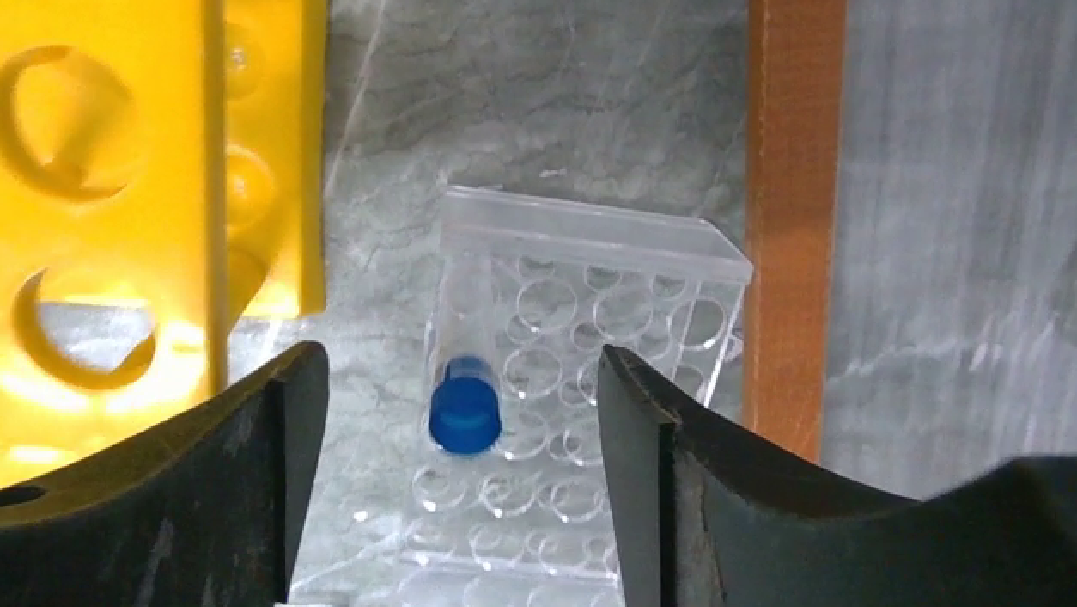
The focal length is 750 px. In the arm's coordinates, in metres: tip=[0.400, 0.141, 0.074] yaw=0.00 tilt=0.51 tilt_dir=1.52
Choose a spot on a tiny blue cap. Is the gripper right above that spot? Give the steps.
Tiny blue cap: pixel (466, 406)
Going straight down, the gripper lands at: (462, 361)
Error right in the picture ~ 0.001 m
Error up in the picture ~ 0.001 m
Picture right, in the arm's axes = (cos(yaw), sin(yaw)) = (cos(0.00), sin(0.00)) = (1.000, 0.000)
Picture up, in the arm's axes = (-sin(yaw), cos(yaw)) = (0.000, 1.000)
Move = error right * picture right + error up * picture up = 0.001 * (1.000, 0.000) + 0.001 * (0.000, 1.000) = (0.001, 0.001) m
New position = tip + move = (0.400, 0.141) + (0.001, 0.001) = (0.401, 0.142) m
Length of the move = sqrt(0.001**2 + 0.001**2) = 0.001 m
Lined up (within 0.02 m)? 0.001 < 0.02, so yes
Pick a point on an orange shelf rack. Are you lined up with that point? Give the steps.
Orange shelf rack: pixel (799, 117)
Going straight down, the gripper lands at: (462, 361)
Error right in the picture ~ 0.080 m
Error up in the picture ~ 0.041 m
Picture right, in the arm's axes = (cos(yaw), sin(yaw)) = (cos(0.00), sin(0.00)) = (1.000, 0.000)
Picture up, in the arm's axes = (-sin(yaw), cos(yaw)) = (0.000, 1.000)
Move = error right * picture right + error up * picture up = 0.080 * (1.000, 0.000) + 0.041 * (0.000, 1.000) = (0.080, 0.041) m
New position = tip + move = (0.400, 0.141) + (0.080, 0.041) = (0.480, 0.182) m
Length of the move = sqrt(0.080**2 + 0.041**2) = 0.090 m
Lined up (within 0.02 m)? 0.090 >= 0.02, so no
